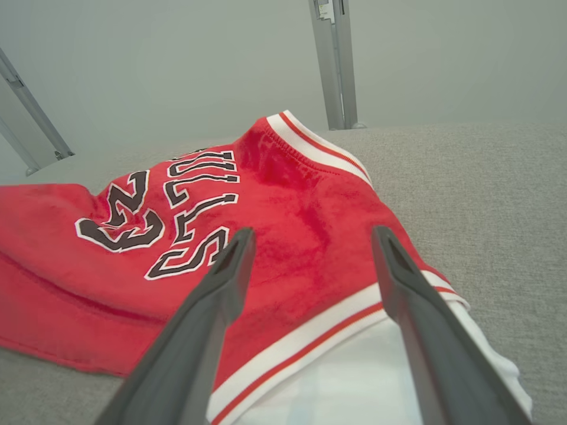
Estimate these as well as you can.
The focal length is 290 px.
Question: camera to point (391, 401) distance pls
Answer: Approx. 12.6 cm

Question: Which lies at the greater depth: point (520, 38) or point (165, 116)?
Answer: Point (165, 116)

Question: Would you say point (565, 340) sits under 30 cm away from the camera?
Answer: Yep

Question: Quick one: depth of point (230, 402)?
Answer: Approx. 14.4 cm

